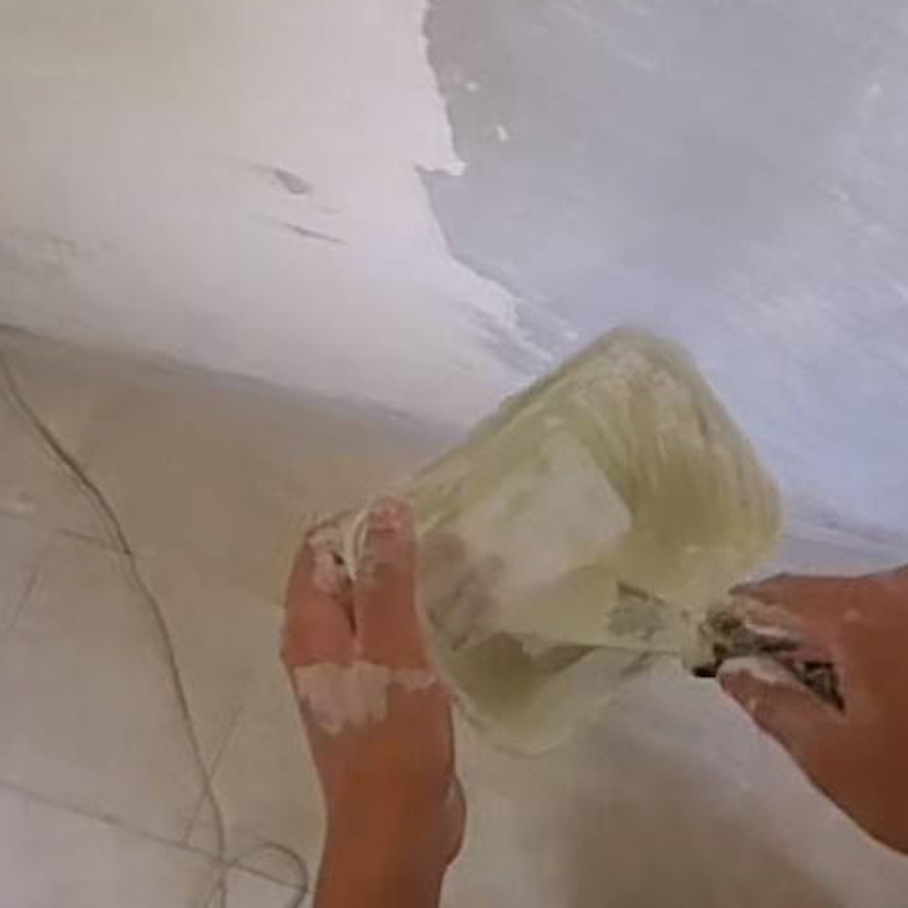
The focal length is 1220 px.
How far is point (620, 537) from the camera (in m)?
0.495
